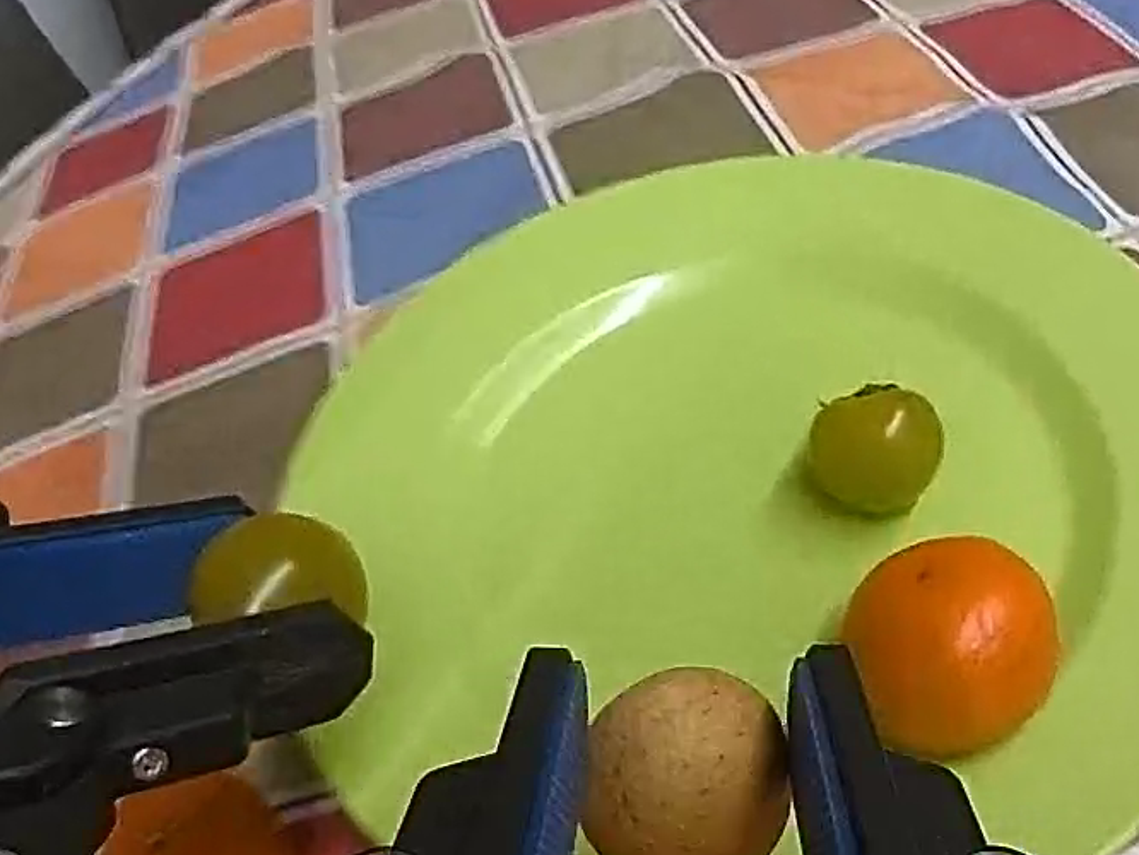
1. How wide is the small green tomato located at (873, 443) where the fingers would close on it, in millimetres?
28
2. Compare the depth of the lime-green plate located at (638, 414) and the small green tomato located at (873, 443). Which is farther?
lime-green plate
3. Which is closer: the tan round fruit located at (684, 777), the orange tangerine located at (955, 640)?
tan round fruit
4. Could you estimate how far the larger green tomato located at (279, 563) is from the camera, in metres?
0.146
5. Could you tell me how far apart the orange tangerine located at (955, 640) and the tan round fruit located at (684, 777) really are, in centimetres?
6.9
